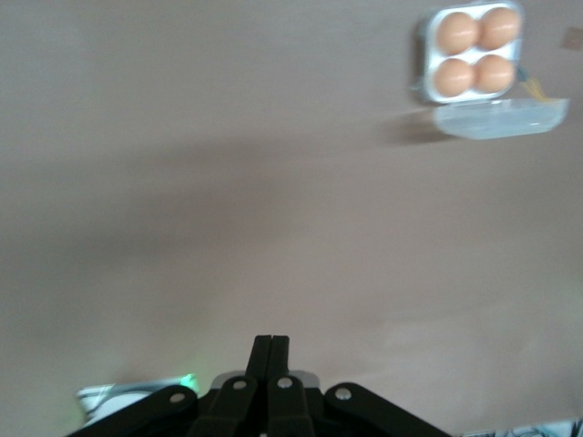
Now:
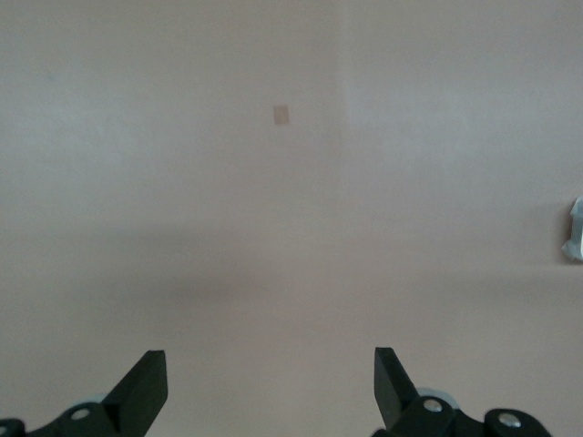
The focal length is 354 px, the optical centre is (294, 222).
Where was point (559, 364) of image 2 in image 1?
[419, 233]
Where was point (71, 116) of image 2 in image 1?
out of view
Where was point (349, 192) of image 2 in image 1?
[99, 39]
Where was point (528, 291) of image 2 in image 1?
[374, 151]
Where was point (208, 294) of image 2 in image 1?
out of view
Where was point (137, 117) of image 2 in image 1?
out of view
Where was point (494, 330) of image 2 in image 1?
[338, 205]
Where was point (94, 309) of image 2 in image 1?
out of view
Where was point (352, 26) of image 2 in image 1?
out of view
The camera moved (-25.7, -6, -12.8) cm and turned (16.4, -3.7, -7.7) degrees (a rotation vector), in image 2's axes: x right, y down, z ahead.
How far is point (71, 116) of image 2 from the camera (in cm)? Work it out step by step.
Same point in image 1: out of view, so can't triangulate
Estimated depth ≈ 56.5 cm
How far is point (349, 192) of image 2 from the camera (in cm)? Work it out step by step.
Same point in image 1: (99, 39)
Lens distortion: small
With the camera's turn undone = (99, 39) rotated by (-16.4, 3.7, 7.7) degrees = (162, 138)
Shift in x = 162 − 349 = -187 px
Pixels from centre = 162 − 294 = -132 px
Depth = (focal length × move right − pixels from centre × move ahead) / shift = (354 × (-25.7) − (-132) × (-12.8)) / (-187) = (-9097.8 − 1689.6) / (-187) = -10787.4 / (-187) = 57.7 cm
